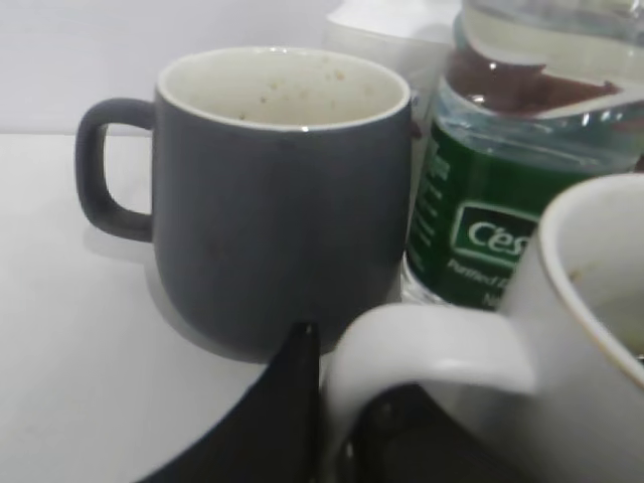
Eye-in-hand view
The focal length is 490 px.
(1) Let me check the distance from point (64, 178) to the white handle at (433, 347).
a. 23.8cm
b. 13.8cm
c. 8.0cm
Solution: a
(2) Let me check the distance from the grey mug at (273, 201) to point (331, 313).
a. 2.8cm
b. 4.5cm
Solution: b
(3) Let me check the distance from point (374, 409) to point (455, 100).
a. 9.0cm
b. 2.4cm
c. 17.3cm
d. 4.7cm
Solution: a
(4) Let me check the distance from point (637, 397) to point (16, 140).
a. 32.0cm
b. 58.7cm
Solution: a
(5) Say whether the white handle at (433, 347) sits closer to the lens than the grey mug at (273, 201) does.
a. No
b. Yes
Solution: b
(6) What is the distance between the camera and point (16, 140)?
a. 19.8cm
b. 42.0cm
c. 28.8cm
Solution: c
